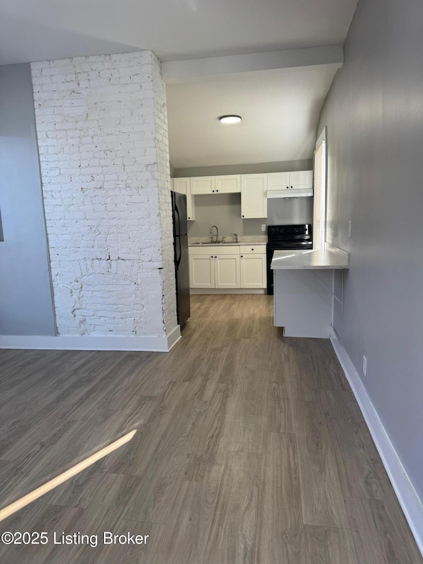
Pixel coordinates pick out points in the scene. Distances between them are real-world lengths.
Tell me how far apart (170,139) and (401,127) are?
453 centimetres

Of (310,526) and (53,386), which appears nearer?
(310,526)

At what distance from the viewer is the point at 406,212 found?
1606 mm

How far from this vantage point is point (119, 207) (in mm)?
3574

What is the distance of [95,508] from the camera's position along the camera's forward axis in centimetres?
165

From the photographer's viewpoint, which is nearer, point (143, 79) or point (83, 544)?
point (83, 544)

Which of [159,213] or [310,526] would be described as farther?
[159,213]

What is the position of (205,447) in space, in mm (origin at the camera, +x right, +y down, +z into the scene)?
(-31, 929, 2068)

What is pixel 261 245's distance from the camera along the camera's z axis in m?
6.26

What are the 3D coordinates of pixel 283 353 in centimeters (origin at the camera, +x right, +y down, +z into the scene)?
(68, 67, 349)

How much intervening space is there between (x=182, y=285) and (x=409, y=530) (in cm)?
332

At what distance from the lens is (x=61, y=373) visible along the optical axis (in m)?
3.23

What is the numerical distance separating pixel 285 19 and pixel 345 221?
1.63 meters

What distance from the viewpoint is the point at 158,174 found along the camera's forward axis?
3.51m

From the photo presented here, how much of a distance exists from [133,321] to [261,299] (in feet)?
9.19

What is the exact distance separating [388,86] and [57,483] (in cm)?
257

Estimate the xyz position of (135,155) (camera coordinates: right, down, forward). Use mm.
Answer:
(-720, -1191, 3484)

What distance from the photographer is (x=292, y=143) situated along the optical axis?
19.2 feet

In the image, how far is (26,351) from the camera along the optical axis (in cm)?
385

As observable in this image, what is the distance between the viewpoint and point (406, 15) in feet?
5.21

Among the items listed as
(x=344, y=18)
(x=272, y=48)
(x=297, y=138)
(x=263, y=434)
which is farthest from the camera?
(x=297, y=138)

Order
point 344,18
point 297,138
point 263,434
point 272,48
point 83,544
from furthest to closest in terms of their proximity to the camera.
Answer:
point 297,138
point 272,48
point 344,18
point 263,434
point 83,544

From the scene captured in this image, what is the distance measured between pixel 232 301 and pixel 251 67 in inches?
136
